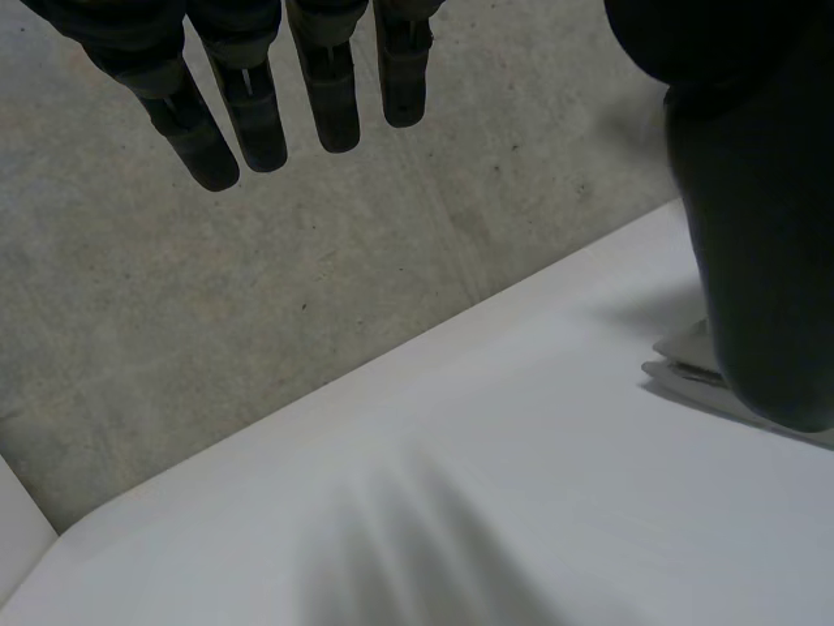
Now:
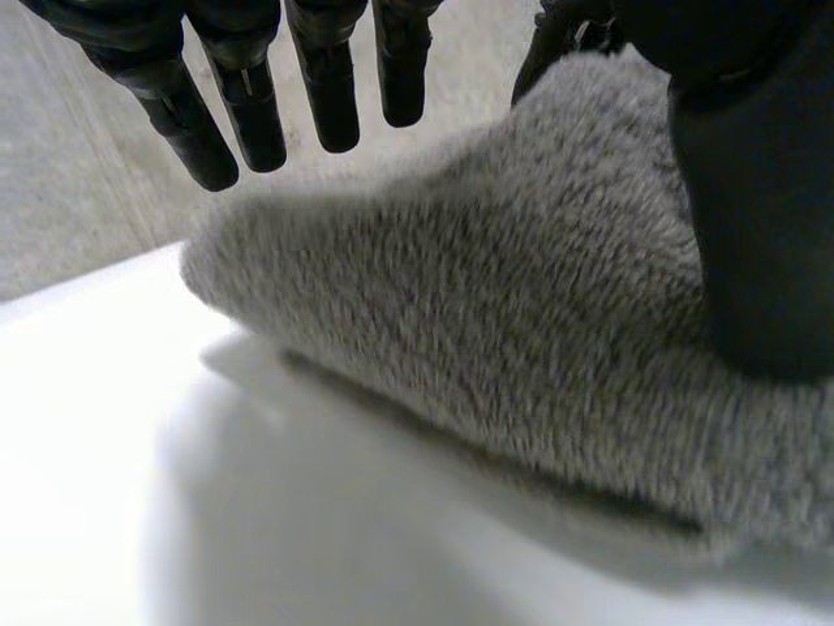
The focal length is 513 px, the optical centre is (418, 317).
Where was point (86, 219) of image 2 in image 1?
[431, 282]
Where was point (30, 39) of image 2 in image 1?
[395, 148]
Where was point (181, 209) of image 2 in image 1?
[498, 265]
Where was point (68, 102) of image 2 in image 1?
[418, 190]
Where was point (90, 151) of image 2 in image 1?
[433, 227]
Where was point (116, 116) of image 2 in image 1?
[450, 195]
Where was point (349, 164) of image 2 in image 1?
[635, 205]
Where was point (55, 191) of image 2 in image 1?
[410, 262]
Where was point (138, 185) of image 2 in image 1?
[467, 249]
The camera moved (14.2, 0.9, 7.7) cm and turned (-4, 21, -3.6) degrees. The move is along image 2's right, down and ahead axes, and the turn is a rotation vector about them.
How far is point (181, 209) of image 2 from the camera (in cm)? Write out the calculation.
Same point in image 1: (498, 265)
Lens distortion: small
With the camera's turn undone = (498, 265) rotated by (4, -21, 3.6) degrees = (312, 227)
Disparity in x = 312 - 181 = 131 px
Pixels from centre = 312 - 418 = -106 px
Depth = (focal length * move right - pixels from centre * move ahead) / disparity = (513 * 14.2 - (-106) * 7.7) / 131 = (7284.6 - (-816.2)) / 131 = 8100.8 / 131 = 61.8 cm
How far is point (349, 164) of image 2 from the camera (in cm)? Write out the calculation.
Same point in image 1: (635, 205)
Lens distortion: small
With the camera's turn undone = (635, 205) rotated by (4, -21, 3.6) degrees = (444, 185)
Disparity in x = 444 - 349 = 95 px
Pixels from centre = 444 - 418 = 26 px
Depth = (focal length * move right - pixels from centre * move ahead) / disparity = (513 * 14.2 - 26 * 7.7) / 95 = (7284.6 - 200.2) / 95 = 7084.4 / 95 = 74.6 cm
